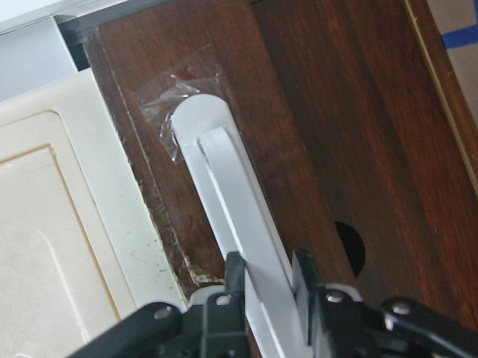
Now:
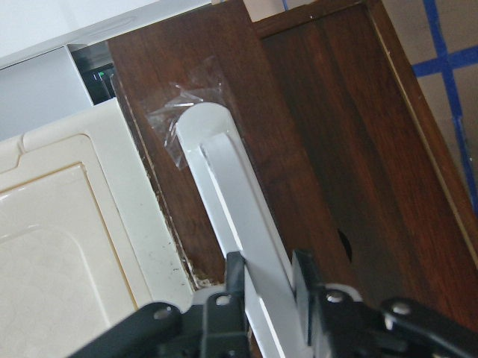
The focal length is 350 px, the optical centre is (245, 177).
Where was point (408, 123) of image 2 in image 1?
[434, 103]
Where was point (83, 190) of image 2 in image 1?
[52, 178]
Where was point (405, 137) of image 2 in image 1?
[430, 120]
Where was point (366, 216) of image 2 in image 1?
[383, 211]
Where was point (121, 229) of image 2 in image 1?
[98, 224]
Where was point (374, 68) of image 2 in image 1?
[398, 38]
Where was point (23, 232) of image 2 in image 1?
out of view
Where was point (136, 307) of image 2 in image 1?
[116, 314]
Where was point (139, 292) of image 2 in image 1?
[120, 297]
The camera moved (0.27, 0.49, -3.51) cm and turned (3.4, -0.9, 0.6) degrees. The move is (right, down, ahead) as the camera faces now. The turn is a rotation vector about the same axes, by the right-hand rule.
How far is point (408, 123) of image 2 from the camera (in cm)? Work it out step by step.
Same point in image 1: (434, 103)
Lens distortion: small
Corrected for the turn = (434, 103) rotated by (-3.4, 0.9, -0.6) degrees = (438, 122)
Disparity in x = 438 - 408 = 30 px
Pixels from centre = 438 - 245 = 193 px
Depth = (focal length * move right - pixels from centre * move ahead) / disparity = (350 * 0.27 - 193 * (-3.51)) / 30 = (94.5 - (-677.43)) / 30 = 771.93 / 30 = 25.7 cm
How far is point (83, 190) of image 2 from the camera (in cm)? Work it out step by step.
Same point in image 1: (52, 178)
Lens distortion: small
Corrected for the turn = (52, 178) rotated by (-3.4, 0.9, -0.6) degrees = (59, 201)
Disparity in x = 59 - 83 = -24 px
Pixels from centre = 59 - 245 = -186 px
Depth = (focal length * move right - pixels from centre * move ahead) / disparity = (350 * 0.27 - (-186) * (-3.51)) / (-24) = (94.5 - 652.86) / (-24) = -558.36 / (-24) = 23.3 cm
